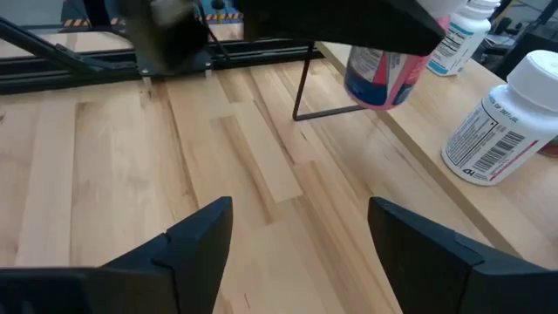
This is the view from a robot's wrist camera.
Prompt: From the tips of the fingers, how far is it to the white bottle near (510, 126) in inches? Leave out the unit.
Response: 6.7

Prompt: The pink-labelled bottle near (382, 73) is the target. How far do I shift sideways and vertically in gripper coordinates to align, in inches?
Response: right by 1.5, then up by 1.8

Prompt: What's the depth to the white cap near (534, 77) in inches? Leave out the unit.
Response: 6.8

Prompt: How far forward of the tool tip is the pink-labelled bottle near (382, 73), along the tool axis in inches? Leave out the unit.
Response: 1.7

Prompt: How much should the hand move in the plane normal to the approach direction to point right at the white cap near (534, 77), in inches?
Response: right by 5.8, then up by 1.6

